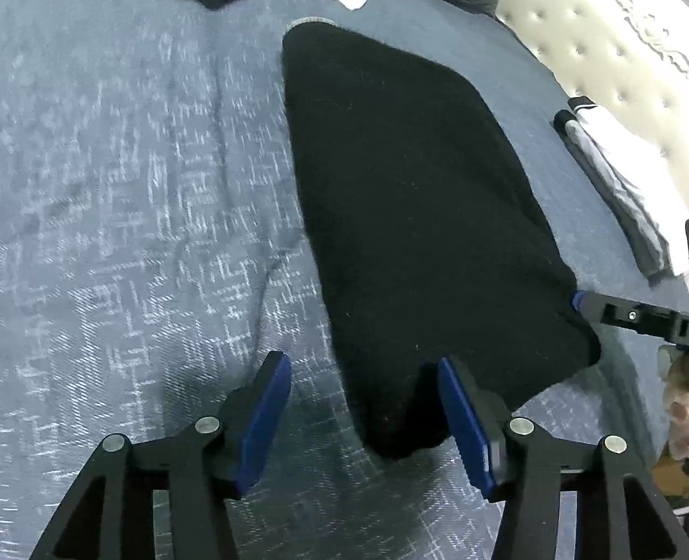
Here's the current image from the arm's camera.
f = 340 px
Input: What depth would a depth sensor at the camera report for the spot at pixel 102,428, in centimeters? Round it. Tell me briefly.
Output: Approximately 10 centimeters.
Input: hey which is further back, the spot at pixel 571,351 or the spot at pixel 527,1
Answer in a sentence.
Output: The spot at pixel 527,1 is further.
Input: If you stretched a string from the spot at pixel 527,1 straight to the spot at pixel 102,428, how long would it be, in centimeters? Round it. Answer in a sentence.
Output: It comes to 134 centimeters.
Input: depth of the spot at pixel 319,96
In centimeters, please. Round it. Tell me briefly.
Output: Maybe 20 centimeters.
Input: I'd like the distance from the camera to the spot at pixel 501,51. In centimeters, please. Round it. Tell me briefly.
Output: 66 centimeters or so.
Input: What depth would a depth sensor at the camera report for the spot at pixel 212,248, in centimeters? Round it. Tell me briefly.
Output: 16 centimeters from the camera.
